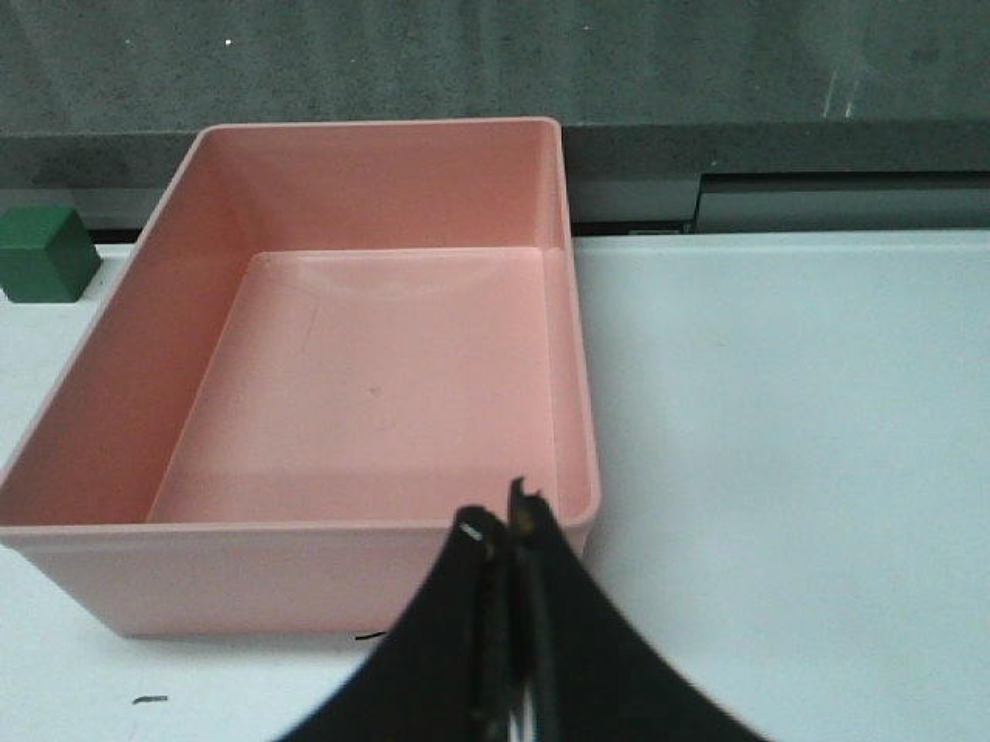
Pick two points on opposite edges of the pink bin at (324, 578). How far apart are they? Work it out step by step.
True span ~ 23.7 cm
Edge pixels: (56, 385), (585, 371)
Span in pixels = sqrt((585 - 56)**2 + (385 - 371)**2) = 529 px
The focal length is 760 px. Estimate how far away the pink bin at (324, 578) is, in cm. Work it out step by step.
Distance = focal length * true span / span in pixels = 760 * 23.7 / 529 = 34.0 cm
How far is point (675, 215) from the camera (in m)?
0.587
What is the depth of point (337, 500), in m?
0.416
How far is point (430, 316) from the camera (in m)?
0.523
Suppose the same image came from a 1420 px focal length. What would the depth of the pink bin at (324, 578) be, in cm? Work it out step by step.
Distance = focal length * true span / span in pixels = 1420 * 23.7 / 529 = 63.6 cm
